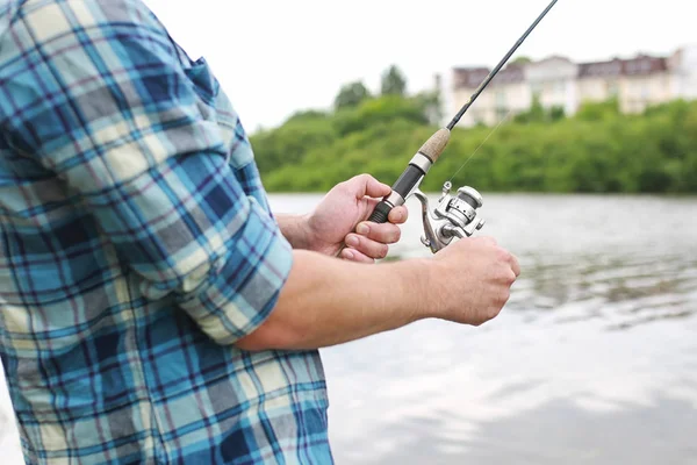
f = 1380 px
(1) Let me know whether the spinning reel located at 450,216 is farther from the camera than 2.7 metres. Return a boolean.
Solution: False
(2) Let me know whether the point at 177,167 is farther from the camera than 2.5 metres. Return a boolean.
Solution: False
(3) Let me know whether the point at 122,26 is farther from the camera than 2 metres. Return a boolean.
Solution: False
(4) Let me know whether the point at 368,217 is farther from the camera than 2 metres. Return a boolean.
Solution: False
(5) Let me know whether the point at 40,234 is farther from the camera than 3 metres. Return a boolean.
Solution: False
